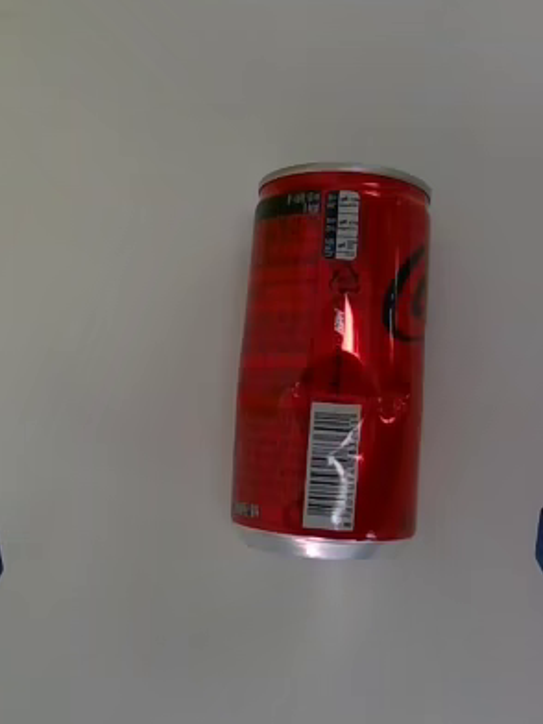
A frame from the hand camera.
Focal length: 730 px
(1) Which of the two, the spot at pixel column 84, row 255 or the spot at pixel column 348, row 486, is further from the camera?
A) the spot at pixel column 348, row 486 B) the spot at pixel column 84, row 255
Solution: B)
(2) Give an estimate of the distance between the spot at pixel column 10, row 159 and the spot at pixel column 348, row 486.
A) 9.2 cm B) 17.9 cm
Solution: B)
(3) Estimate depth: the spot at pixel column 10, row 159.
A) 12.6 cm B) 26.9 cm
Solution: B)
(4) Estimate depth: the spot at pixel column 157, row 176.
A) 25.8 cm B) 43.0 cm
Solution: A)
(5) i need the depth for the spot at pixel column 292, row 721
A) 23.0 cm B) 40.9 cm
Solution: A)
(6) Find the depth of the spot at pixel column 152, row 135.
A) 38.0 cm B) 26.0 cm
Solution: B)
